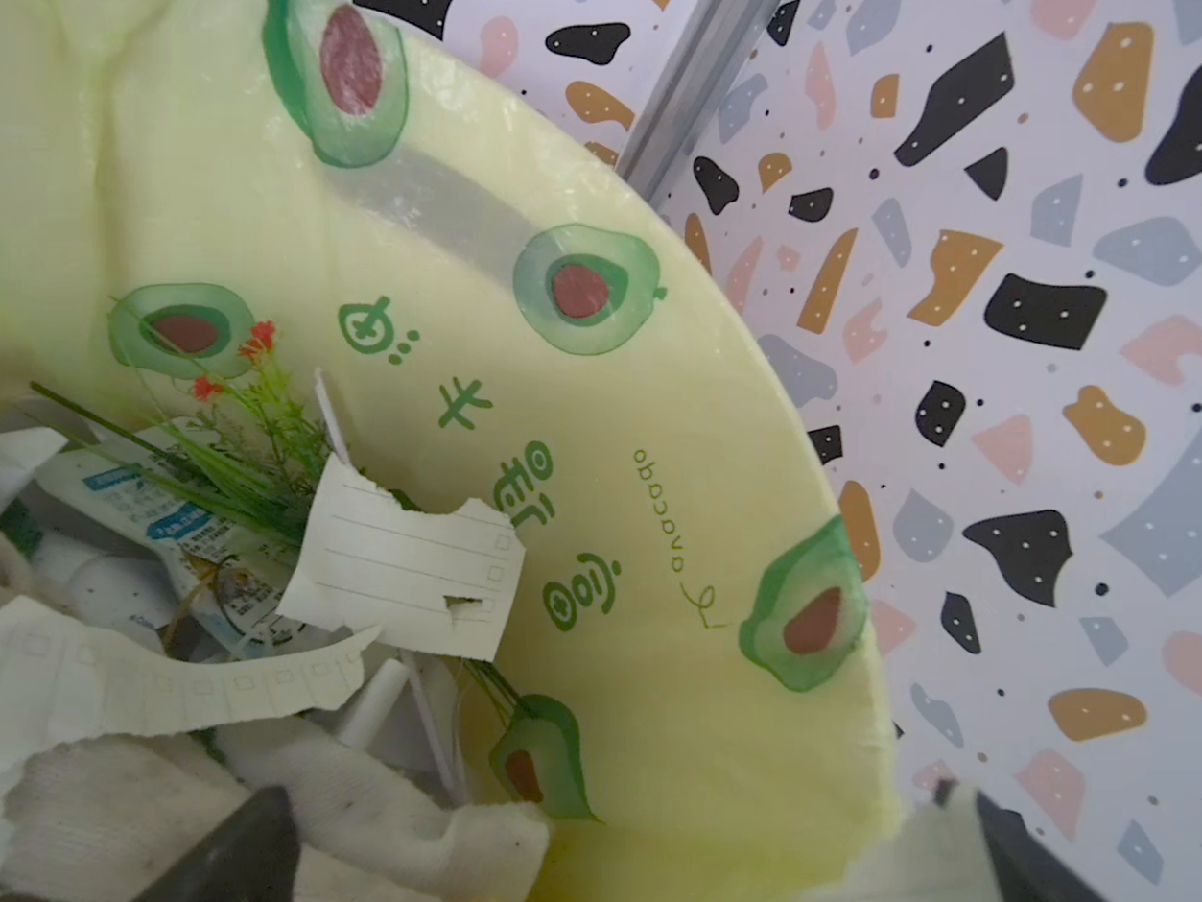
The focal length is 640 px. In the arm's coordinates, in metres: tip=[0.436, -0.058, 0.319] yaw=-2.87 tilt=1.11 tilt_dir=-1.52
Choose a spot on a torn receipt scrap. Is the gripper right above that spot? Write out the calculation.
Torn receipt scrap: at (416, 572)
Spot straight below the gripper: (468, 863)
Offset right in the picture: about -0.027 m
Offset up in the picture: about 0.076 m
Picture right, in the arm's axes = (cos(yaw), sin(yaw)) = (cos(-2.87), sin(-2.87)) = (-0.963, -0.268)
Picture up, in the arm's axes = (-sin(yaw), cos(yaw)) = (0.268, -0.963)
Move = offset right * picture right + offset up * picture up = -0.027 * (-0.963, -0.268) + 0.076 * (0.268, -0.963) = (0.046, -0.066) m
New position = tip + move = (0.436, -0.058) + (0.046, -0.066) = (0.482, -0.124) m
Distance to move = sqrt(0.046^2 + (-0.066)^2) = 0.080 m
Lined up (within 0.02 m)? 0.080 >= 0.02, so no
